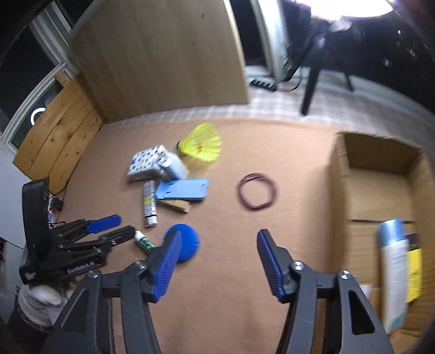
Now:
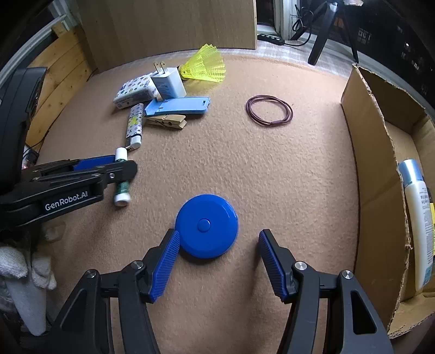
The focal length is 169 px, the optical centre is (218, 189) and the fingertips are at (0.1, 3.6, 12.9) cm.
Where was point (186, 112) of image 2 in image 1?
[188, 199]
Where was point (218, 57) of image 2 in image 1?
[212, 131]
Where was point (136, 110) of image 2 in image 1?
[149, 188]
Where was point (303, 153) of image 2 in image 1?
[282, 233]
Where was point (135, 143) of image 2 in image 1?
[152, 223]
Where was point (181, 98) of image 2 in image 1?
[184, 180]
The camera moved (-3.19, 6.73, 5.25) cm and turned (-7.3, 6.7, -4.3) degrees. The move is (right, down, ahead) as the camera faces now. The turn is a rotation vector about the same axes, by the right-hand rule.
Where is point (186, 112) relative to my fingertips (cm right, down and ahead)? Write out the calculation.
Same point in image 1: (188, 199)
Lens distortion: too large to triangulate
Depth by eye ≈ 17.8 cm
Right of the camera ≈ -3.8 cm
Down from the camera ≈ -8.9 cm
Offset = (right, down, depth) - fingertips = (-3.8, -8.9, 17.8) - (0.1, 3.6, 12.9) = (-3.9, -12.5, 4.9) cm
Between the fingers? no
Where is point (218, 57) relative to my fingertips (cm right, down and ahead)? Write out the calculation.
Same point in image 1: (212, 131)
Lens distortion: too large to triangulate
Depth by eye ≈ 19.8 cm
Right of the camera ≈ 0.0 cm
Down from the camera ≈ -19.8 cm
Offset = (right, down, depth) - fingertips = (0.0, -19.8, 19.8) - (0.1, 3.6, 12.9) = (-0.1, -23.4, 6.9) cm
Between the fingers? no
